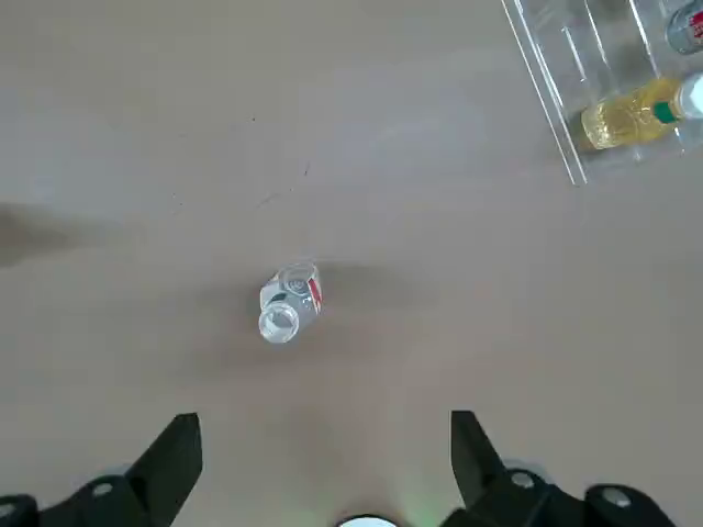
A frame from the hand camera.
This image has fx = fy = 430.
the surface at (494, 130) depth: 23.0 inches
estimated 3D distance, the surface at (494, 130) to the surface at (583, 429): 18.8 inches
estimated 3D distance, the surface at (310, 249) to the surface at (135, 371): 13.1 inches
